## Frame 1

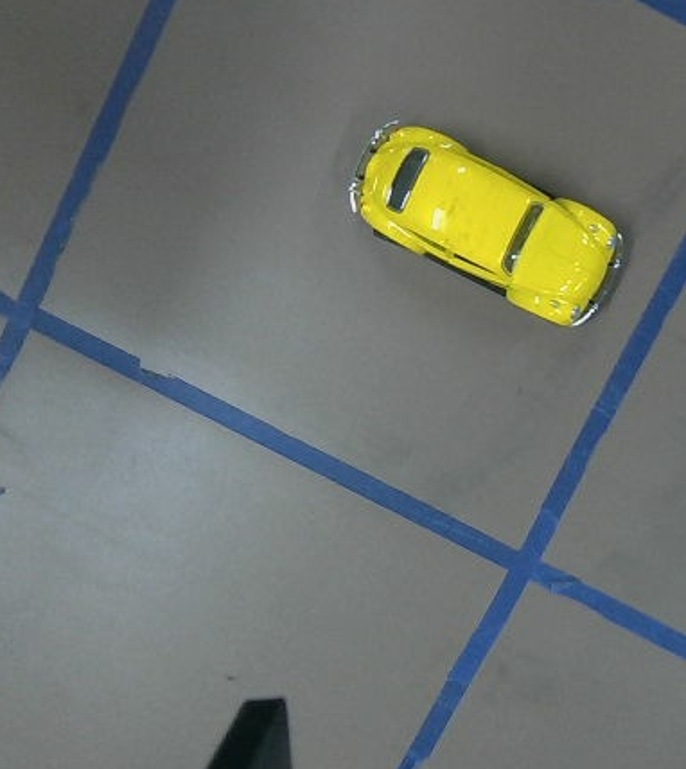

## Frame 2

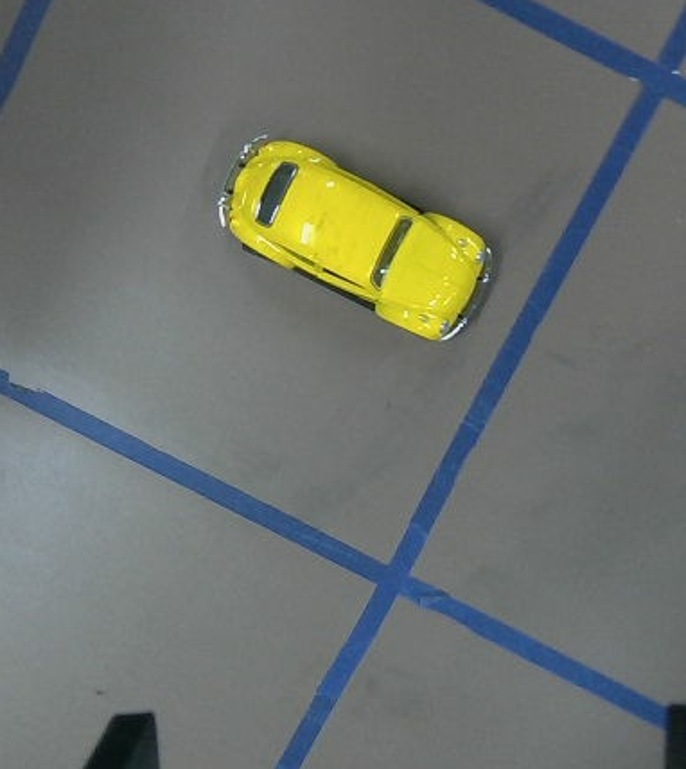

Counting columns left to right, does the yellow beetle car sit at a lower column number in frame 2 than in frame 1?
yes
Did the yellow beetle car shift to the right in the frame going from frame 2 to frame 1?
yes
